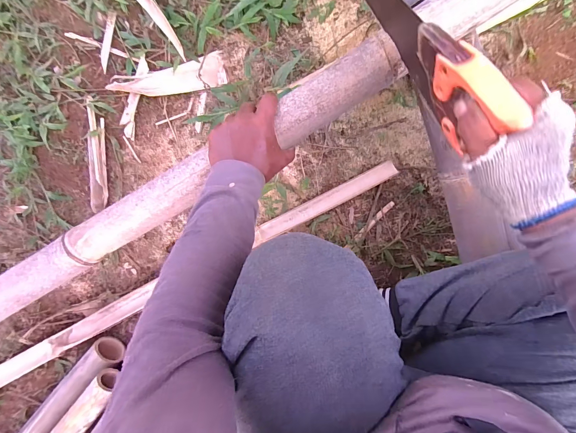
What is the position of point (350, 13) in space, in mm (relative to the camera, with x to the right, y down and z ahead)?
(118, -386, 587)

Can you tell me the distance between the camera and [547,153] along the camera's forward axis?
0.26m

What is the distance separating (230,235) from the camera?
0.34 metres

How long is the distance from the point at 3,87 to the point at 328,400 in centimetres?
82.9

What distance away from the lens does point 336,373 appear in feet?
0.71

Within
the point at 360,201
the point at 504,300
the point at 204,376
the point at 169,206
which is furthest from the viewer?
the point at 360,201

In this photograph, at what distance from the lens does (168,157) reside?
0.62 m

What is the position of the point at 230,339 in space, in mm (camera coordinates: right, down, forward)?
(-45, 97, 243)

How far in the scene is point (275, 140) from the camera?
42.3 cm

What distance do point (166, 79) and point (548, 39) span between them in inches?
28.08

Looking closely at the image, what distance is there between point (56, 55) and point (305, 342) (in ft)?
2.43

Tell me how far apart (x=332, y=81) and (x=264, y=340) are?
34.0 centimetres

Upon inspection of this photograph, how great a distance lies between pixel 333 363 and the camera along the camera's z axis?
8.44 inches

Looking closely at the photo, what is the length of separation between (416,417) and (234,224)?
0.25 meters

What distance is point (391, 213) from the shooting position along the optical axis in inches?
23.25

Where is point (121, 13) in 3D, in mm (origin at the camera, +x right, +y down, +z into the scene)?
(-326, -398, 604)

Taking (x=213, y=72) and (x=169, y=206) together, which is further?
(x=213, y=72)

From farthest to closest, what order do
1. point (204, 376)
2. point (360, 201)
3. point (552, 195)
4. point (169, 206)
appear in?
point (360, 201)
point (169, 206)
point (552, 195)
point (204, 376)

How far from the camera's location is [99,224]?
0.48m

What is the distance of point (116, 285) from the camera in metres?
0.64

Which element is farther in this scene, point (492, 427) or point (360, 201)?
point (360, 201)

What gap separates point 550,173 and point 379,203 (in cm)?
33.0

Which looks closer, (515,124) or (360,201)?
(515,124)
